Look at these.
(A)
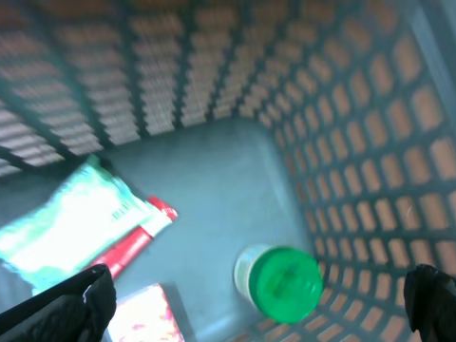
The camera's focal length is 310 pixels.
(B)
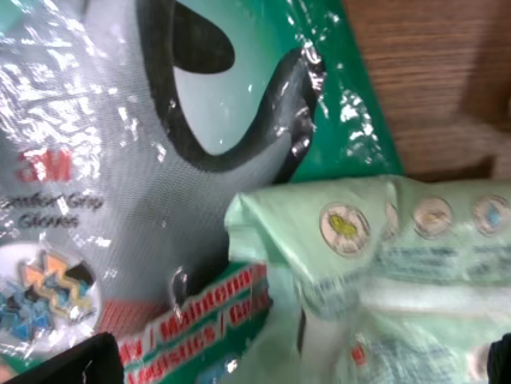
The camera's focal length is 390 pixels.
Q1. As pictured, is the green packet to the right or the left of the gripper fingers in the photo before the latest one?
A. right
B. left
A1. B.

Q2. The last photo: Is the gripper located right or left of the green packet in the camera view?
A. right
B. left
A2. B.

